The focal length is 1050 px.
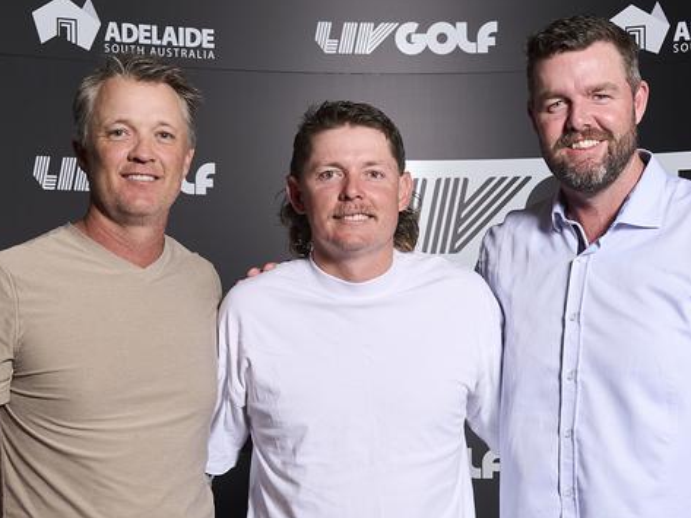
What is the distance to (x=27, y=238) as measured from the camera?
116 inches

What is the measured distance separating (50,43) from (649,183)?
188cm

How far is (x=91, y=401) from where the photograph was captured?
1.64 metres

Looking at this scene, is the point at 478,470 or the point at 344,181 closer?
the point at 344,181

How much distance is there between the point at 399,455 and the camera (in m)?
1.73

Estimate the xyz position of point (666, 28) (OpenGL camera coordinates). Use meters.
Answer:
(0.93, 0.67, -3.01)

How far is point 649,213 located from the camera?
68.1 inches

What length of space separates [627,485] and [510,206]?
1.51 metres

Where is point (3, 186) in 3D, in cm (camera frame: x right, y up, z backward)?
(-94, 20, -291)

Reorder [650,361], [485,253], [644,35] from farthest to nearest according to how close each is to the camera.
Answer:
[644,35] → [485,253] → [650,361]

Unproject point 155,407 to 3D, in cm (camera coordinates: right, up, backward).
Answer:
(-31, -24, -170)

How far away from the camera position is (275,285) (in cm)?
188

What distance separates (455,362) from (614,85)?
55cm

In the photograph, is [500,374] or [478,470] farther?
[478,470]

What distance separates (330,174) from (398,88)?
1363mm

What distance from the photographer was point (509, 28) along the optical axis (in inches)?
123

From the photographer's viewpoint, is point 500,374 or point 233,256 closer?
point 500,374

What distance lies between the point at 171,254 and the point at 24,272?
0.30 metres

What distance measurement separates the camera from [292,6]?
124 inches

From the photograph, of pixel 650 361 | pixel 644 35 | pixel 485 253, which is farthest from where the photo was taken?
pixel 644 35

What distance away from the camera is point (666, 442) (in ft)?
5.46

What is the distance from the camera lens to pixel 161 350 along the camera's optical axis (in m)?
1.72

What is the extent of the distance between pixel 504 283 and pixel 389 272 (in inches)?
8.5
